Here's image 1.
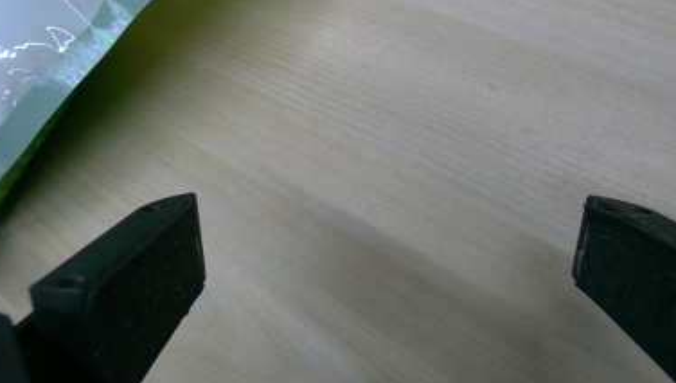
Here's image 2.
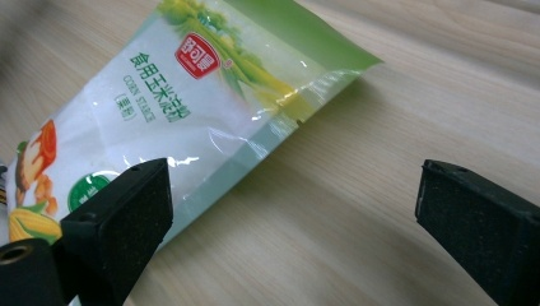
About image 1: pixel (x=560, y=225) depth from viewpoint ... 4.3 in
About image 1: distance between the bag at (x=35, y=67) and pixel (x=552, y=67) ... 6.7 in
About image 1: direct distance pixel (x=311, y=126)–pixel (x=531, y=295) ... 3.5 in
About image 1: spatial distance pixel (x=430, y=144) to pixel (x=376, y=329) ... 2.4 in
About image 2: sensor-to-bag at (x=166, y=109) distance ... 6.0 in
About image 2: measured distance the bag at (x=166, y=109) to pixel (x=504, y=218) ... 5.8 in
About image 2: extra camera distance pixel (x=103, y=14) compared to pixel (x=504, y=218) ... 7.6 in
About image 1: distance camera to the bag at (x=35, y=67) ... 5.3 in
